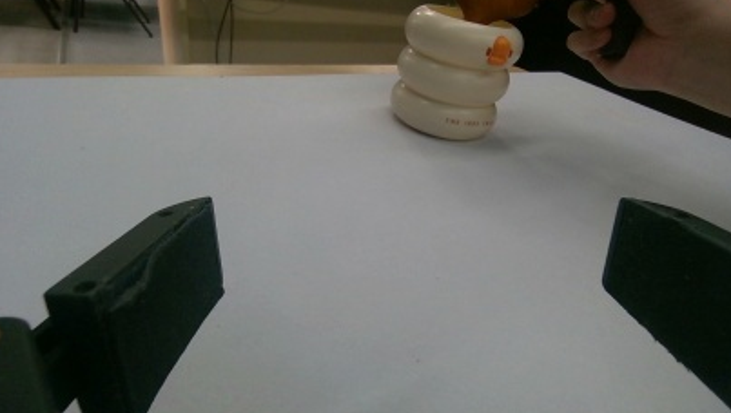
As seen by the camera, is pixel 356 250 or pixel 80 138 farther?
pixel 80 138

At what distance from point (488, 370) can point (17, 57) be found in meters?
2.846

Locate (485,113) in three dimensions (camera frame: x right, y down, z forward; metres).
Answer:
(0.107, -0.084, 0.351)

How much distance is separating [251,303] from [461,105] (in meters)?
0.249

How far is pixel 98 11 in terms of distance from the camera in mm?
2987

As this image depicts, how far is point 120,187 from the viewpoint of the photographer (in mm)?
228

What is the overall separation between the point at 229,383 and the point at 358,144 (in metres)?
0.218

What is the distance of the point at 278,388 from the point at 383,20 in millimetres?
1764

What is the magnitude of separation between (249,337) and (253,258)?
0.047m

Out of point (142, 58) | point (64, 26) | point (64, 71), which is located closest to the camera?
point (64, 71)

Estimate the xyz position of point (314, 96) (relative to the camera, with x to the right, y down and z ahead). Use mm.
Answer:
(-51, -111, 397)

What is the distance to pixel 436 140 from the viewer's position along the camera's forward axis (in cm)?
35.7

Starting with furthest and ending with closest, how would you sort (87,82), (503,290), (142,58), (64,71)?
(142,58), (64,71), (87,82), (503,290)

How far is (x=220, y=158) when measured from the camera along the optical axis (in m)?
0.271

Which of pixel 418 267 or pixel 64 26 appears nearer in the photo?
pixel 418 267

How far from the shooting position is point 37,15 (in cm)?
274.4

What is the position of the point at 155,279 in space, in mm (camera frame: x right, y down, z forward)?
(-35, 12, 66)

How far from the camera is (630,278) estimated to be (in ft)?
0.281

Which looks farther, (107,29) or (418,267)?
(107,29)

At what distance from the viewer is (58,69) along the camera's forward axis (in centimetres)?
38.4

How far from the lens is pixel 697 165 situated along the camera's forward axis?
1.379 feet

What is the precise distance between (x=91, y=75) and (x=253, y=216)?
28.9cm

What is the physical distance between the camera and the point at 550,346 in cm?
18.4
